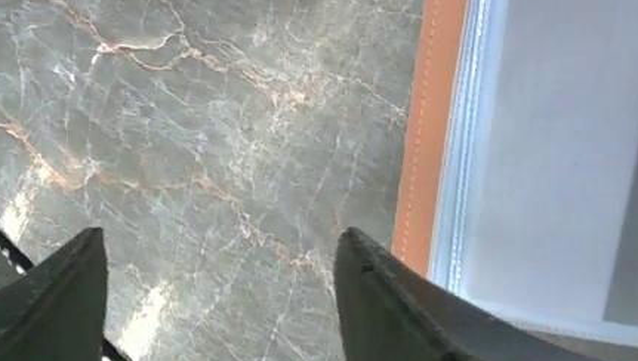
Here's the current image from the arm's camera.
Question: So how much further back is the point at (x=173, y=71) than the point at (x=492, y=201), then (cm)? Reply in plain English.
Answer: About 4.7 centimeters further away.

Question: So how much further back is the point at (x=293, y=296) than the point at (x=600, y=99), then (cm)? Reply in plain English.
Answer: About 5.8 centimeters further away.

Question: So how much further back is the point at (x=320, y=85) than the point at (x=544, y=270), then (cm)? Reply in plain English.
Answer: About 3.0 centimeters further away.

